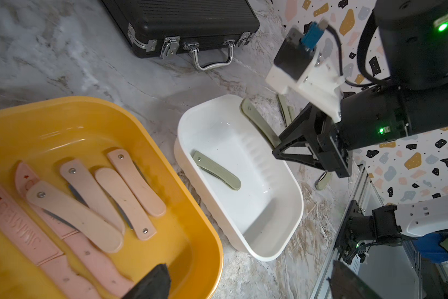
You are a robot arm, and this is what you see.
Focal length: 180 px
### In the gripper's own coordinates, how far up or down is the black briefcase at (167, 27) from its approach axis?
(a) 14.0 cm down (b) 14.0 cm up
(b) 14.0 cm up

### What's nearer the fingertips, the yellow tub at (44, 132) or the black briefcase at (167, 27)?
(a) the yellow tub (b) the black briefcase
(a) the yellow tub

